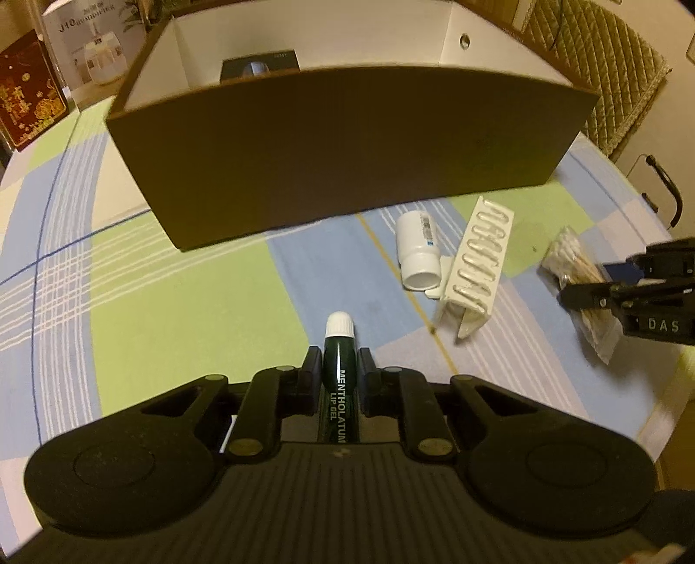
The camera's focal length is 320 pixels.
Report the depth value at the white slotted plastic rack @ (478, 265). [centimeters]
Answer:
16.7 centimeters from the camera.
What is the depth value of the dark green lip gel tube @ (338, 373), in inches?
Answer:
Around 5.4 inches.
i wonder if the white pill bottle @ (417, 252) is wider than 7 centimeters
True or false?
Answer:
False
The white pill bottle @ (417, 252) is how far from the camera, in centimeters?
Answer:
Estimated at 19.2 centimeters.
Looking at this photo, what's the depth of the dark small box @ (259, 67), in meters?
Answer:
Roughly 0.261 meters from the viewpoint.
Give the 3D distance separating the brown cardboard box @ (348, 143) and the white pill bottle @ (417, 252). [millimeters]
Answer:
The distance is about 77 millimeters.
